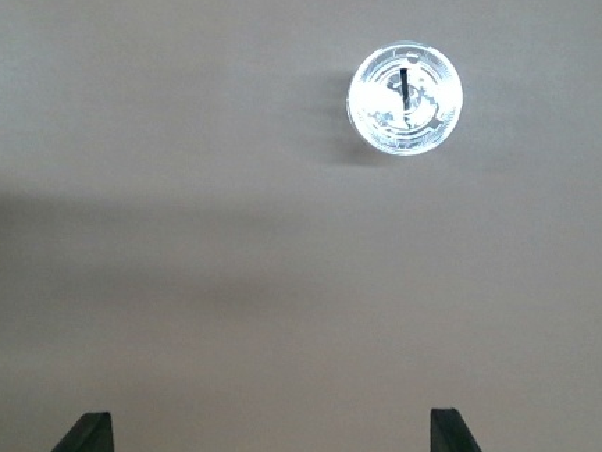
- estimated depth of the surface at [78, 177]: 62.7 centimetres
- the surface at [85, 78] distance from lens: 60.9 centimetres
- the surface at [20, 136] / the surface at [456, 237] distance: 51.9 centimetres
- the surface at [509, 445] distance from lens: 66.3 centimetres
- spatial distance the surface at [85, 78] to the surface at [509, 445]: 67.1 centimetres
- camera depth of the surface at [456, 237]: 62.4 centimetres
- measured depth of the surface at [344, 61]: 59.7 centimetres
